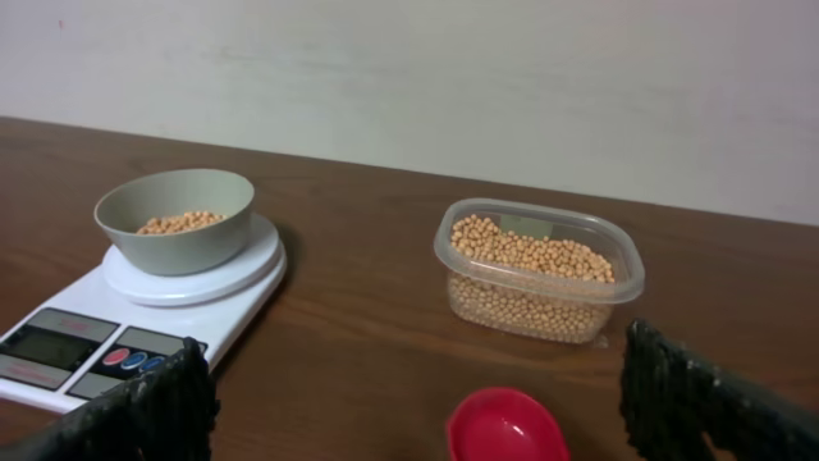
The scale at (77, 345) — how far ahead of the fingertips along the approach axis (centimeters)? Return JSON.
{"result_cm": 15.4}
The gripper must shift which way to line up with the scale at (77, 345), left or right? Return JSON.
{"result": "left"}
